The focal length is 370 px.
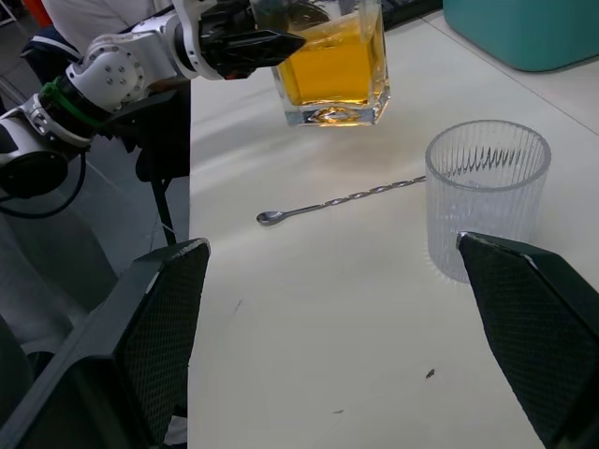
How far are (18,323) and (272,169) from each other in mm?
573

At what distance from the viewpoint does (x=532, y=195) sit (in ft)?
0.66

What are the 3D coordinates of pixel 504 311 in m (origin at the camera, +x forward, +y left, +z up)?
(0.083, -0.046, -0.020)

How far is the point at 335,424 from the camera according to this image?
0.23 metres

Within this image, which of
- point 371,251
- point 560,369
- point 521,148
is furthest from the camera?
point 371,251

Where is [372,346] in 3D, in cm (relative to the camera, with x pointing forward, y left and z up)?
(25.1, -4.9, -8.5)

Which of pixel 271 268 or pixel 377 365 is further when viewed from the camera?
pixel 271 268

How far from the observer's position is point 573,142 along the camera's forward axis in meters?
0.33

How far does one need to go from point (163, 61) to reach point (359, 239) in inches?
9.98

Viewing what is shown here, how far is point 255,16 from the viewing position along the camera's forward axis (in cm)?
31.2

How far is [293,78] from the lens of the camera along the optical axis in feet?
1.13

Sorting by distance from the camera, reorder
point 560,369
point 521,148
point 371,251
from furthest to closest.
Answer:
point 371,251 > point 521,148 > point 560,369

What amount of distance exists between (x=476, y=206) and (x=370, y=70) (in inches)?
6.64

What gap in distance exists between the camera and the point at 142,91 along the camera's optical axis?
1.198 feet

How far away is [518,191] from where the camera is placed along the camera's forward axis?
19.5cm

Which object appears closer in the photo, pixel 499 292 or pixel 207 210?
pixel 499 292

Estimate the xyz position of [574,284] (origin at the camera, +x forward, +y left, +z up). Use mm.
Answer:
(67, -50, -12)

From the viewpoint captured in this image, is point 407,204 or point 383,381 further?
point 407,204

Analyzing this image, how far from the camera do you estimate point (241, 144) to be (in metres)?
0.46

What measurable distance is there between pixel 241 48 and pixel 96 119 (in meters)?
0.17

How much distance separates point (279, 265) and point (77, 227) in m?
0.74

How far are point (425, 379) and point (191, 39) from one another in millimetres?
328

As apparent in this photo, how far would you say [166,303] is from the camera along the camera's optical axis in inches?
2.81
